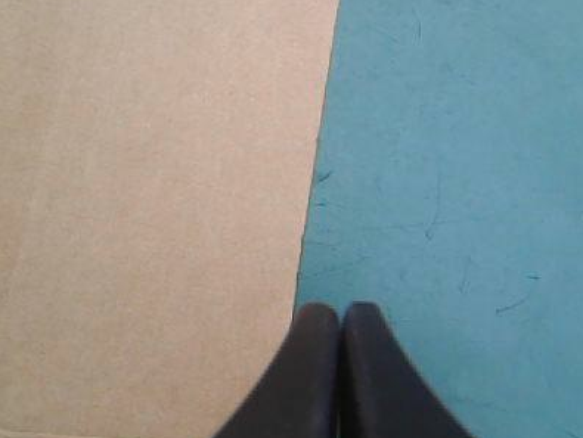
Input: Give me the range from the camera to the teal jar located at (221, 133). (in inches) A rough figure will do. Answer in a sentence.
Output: I can't find the teal jar in this picture.
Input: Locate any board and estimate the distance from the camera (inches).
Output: (80, 140), 11in
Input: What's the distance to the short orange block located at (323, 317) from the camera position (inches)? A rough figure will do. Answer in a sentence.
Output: I can't tell, because I don't see any short orange block.
